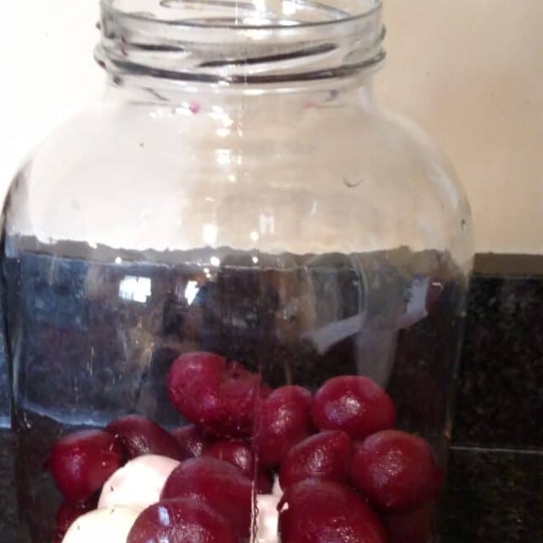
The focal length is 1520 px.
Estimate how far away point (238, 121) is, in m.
0.520
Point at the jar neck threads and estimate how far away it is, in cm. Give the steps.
Location: (239, 32)
Edges: (101, 30), (383, 32)
Size in pixels = sqrt((383 - 101)^2 + (32 - 30)^2) = 282 px
True size ≈ 9.3 cm
Distance from the camera = focal length * true size / size in pixels = 1520 * 9.3 / 282 = 50.1 cm
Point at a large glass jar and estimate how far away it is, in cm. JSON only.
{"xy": [233, 375], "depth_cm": 54.3}
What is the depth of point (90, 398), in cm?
58.4
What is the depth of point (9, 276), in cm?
58.4
